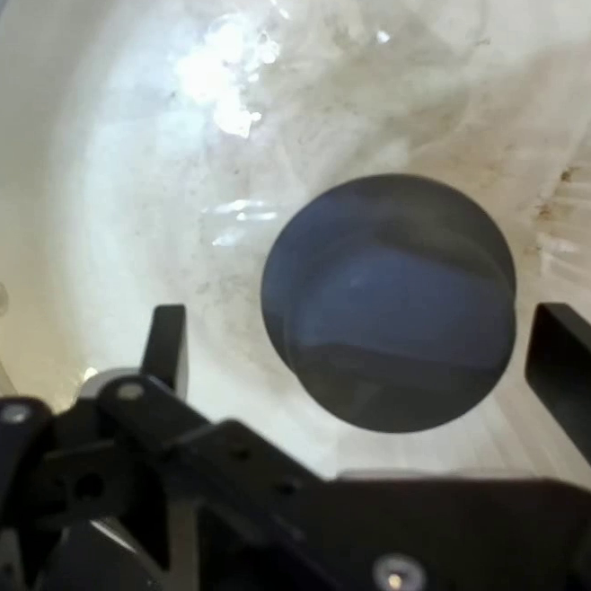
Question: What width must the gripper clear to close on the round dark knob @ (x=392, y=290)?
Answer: Close to 60 mm.

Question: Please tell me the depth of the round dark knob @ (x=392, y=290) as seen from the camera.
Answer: About 147 mm.

